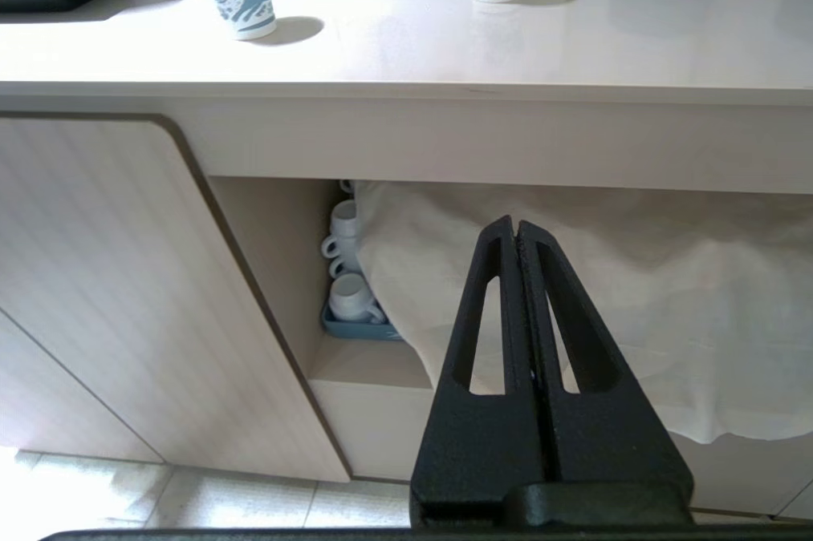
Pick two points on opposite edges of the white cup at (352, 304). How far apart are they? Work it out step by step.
Actual size ≈ 7.9 cm
Edges: (338, 277), (362, 321)
Apparent size = √((362 − 338)² + (321 − 277)²) = 50 px
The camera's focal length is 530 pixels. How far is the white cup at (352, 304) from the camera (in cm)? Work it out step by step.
Depth = focal length × actual size ÷ apparent size = 530 × 7.9 ÷ 50 = 83.7 cm
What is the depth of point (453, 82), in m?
0.423
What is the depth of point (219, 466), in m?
1.067
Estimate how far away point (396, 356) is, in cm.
82.2
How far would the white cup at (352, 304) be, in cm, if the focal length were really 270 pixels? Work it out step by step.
Depth = focal length × actual size ÷ apparent size = 270 × 7.9 ÷ 50 = 42.7 cm
